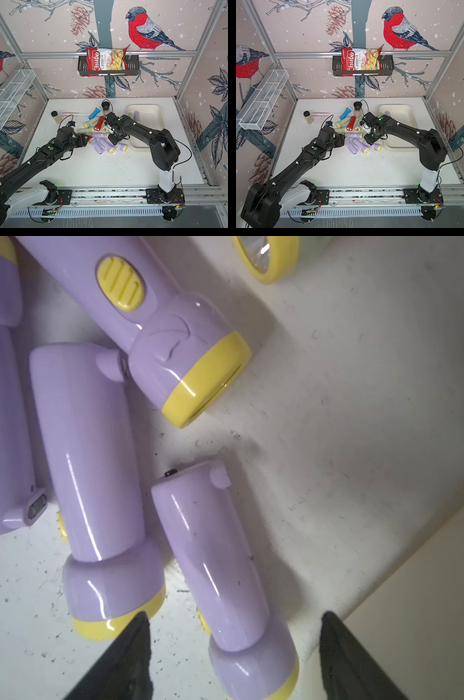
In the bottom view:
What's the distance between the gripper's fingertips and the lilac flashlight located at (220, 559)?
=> ~3.4 cm
